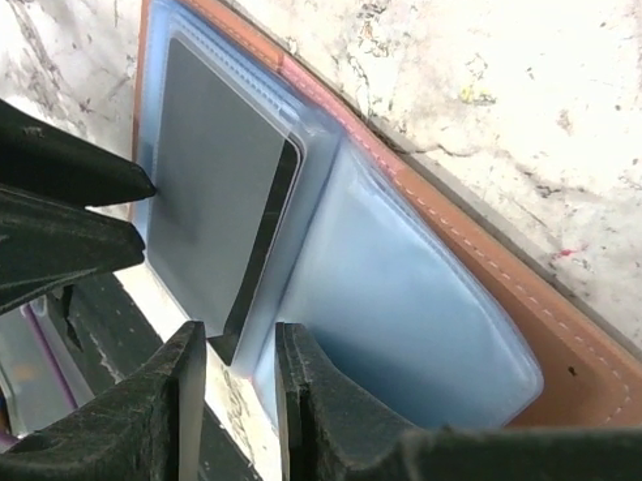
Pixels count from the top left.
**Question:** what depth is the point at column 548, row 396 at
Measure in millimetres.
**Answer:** about 100 millimetres

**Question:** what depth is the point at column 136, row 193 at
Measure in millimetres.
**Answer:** about 175 millimetres

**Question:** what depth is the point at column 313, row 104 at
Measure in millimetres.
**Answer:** about 128 millimetres

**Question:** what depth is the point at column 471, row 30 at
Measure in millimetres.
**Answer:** about 100 millimetres

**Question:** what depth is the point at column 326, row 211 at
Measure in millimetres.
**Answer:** about 126 millimetres

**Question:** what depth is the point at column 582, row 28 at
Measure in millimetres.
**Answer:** about 87 millimetres

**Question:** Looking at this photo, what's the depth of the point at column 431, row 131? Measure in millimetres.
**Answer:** about 112 millimetres

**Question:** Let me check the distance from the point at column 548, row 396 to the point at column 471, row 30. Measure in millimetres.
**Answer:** about 64 millimetres

